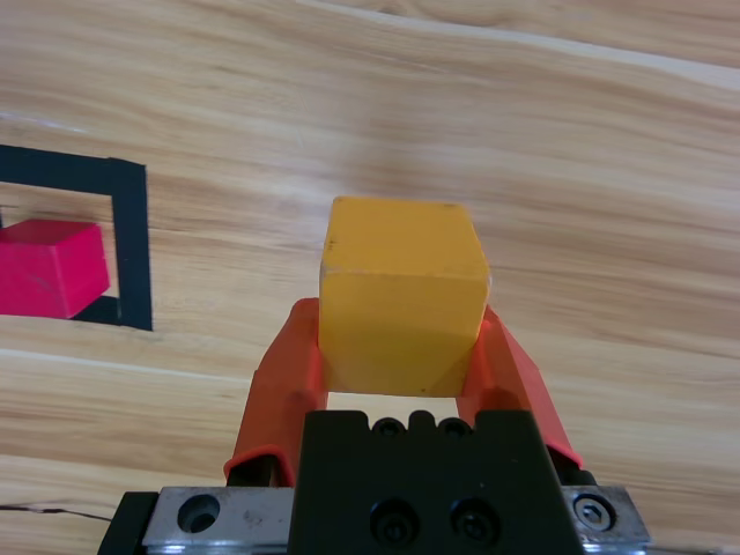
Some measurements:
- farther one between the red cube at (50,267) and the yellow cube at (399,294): red cube
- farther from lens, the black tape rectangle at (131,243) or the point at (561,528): black tape rectangle at (131,243)
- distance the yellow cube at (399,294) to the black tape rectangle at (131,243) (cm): 20.4
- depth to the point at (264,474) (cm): 8.7
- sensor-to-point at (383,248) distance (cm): 11.9
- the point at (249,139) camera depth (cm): 23.3
